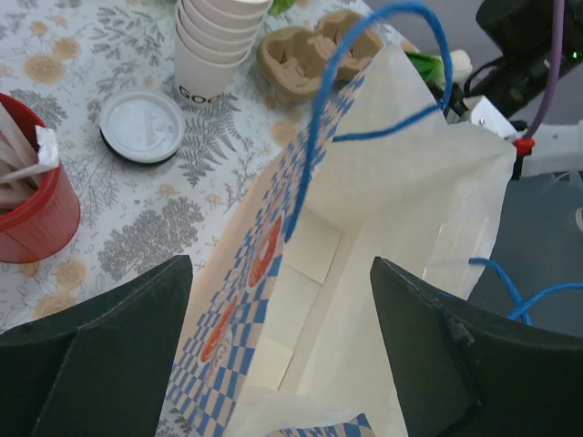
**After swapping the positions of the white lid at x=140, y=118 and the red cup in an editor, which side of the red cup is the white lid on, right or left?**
left

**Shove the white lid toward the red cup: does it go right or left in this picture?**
left

